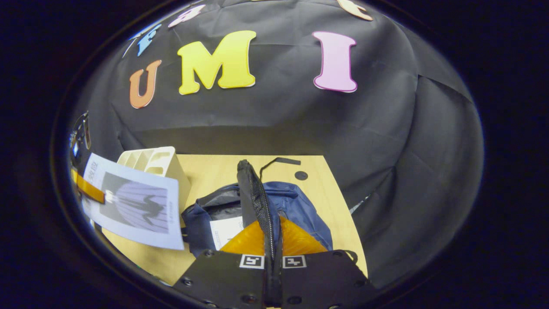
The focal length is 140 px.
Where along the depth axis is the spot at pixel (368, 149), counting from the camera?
61.4 cm
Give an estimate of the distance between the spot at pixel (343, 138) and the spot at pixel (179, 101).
78.7 cm
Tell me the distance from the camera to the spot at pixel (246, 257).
6.2 cm
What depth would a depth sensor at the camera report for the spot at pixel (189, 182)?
50.1 cm
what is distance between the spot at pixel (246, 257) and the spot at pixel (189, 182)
55.3 cm
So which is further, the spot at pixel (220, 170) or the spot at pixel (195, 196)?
the spot at pixel (220, 170)
